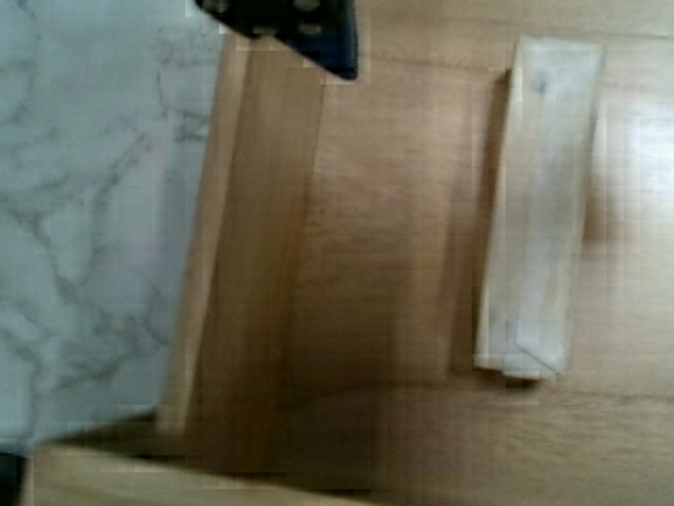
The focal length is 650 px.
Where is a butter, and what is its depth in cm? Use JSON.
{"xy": [542, 205], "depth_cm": 22.4}
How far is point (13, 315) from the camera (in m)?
0.310
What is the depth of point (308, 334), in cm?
25.9
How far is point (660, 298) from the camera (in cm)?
24.5
